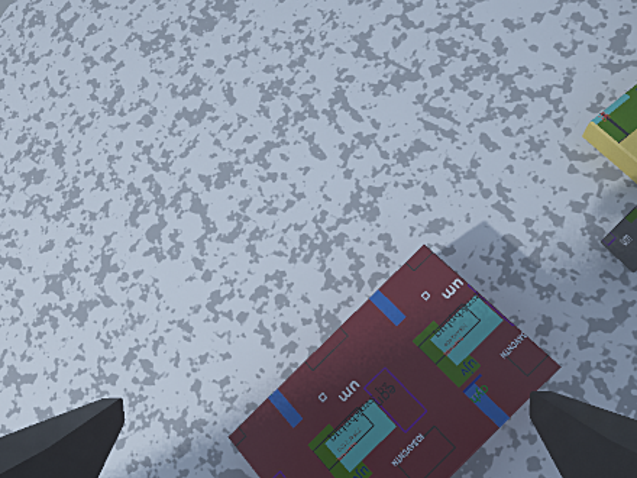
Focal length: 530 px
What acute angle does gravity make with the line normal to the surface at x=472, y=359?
0°
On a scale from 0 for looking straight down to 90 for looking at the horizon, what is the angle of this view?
21°
